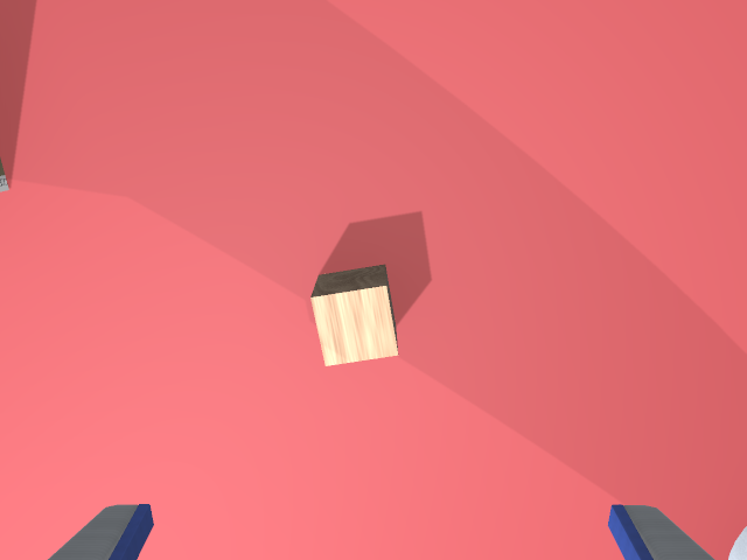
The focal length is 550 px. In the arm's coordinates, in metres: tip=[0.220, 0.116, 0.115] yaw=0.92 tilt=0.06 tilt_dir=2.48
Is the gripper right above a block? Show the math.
Block: pixel (355, 315)
Going straight down, the gripper lands at: (379, 308)
Error right in the picture ≈ -0.009 m
Error up in the picture ≈ -0.003 m
Picture right, in the arm's axes = (cos(yaw), sin(yaw)) = (cos(0.92), sin(0.92)) = (0.606, 0.796)
Picture up, in the arm's axes = (-sin(yaw), cos(yaw)) = (-0.796, 0.606)
Move = error right · picture right + error up · picture up = -0.009 · (0.606, 0.796) + (-0.003) · (-0.796, 0.606) = (-0.003, -0.009) m
Target = tip + move = (0.220, 0.116) + (-0.003, -0.009) = (0.217, 0.107) m
Distance to move = √((-0.003)² + (-0.009)²) = 0.009 m
Lined up (within 0.02 m)? 0.009 < 0.02, so yes
